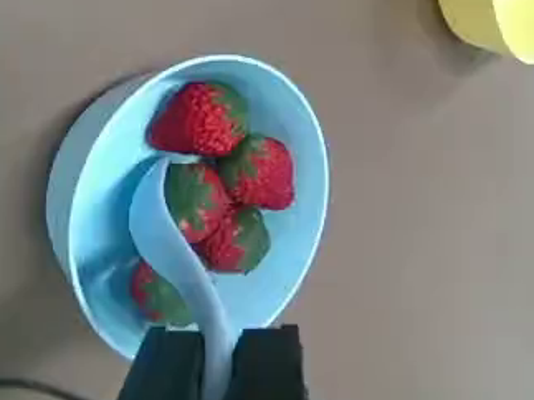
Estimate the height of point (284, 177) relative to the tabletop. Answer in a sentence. Point (284, 177) is 0.045 metres above the tabletop.
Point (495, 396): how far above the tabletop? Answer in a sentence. Point (495, 396) is 0.000 metres above the tabletop.
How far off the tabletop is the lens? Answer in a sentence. The lens's height over the tabletop is 0.233 metres.
